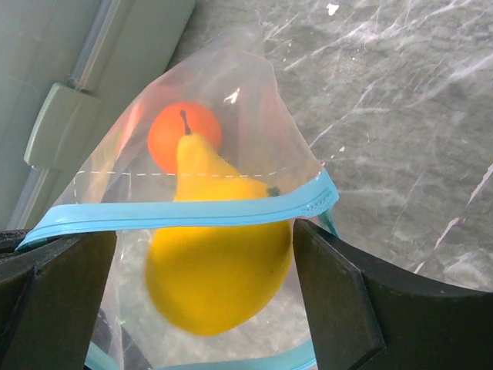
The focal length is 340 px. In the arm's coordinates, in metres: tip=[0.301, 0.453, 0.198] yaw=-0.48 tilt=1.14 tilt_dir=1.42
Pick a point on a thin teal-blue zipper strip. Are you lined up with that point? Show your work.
Thin teal-blue zipper strip: pixel (69, 219)
Spot straight below the gripper: (204, 225)
Offset right in the image ≈ -0.021 m
Offset up in the image ≈ 0.001 m
Image right, in the arm's axes = (cos(yaw), sin(yaw)) = (cos(-0.48), sin(-0.48)) = (0.887, -0.462)
Image up, in the arm's axes = (-sin(yaw), cos(yaw)) = (0.462, 0.887)
Move = offset right × image right + offset up × image up = -0.021 × (0.887, -0.462) + 0.001 × (0.462, 0.887) = (-0.018, 0.011) m
Goal = tip + move = (0.301, 0.453) + (-0.018, 0.011) = (0.283, 0.464) m
Distance to move = √((-0.018)² + 0.011²) = 0.021 m
Lined up (within 0.02 m)? 0.021 ≥ 0.02, so no
